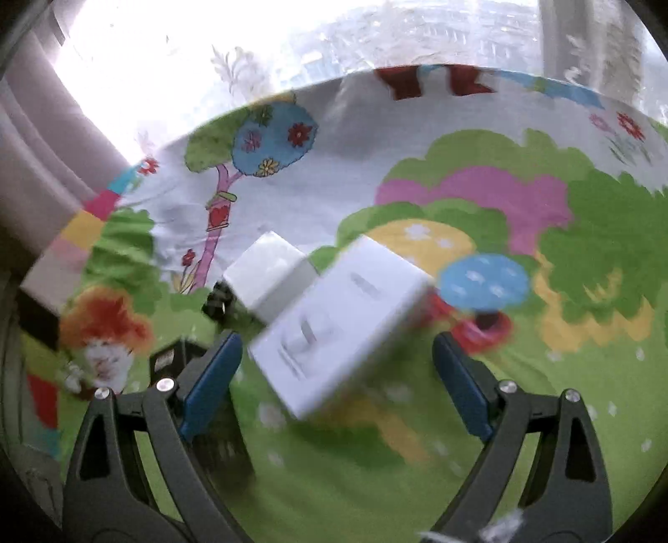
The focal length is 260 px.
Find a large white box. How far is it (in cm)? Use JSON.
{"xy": [338, 322], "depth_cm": 10.7}
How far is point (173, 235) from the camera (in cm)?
24.2
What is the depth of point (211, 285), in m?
0.198
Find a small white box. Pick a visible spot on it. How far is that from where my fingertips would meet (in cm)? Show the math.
Where the fingertips would meet: at (339, 332), depth ≈ 12.9 cm
Small white box: at (269, 276), depth ≈ 13.5 cm
Ahead = object depth − fingertip depth = 13.5 − 12.9 = 0.6 cm
Right of the fingertips ≈ -3.7 cm
Down from the fingertips ≈ -2.8 cm
Distance = √(ahead² + right² + down²) = √(0.6² + (-3.7)² + (-2.8)²) = 4.7 cm
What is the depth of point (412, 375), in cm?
11.6
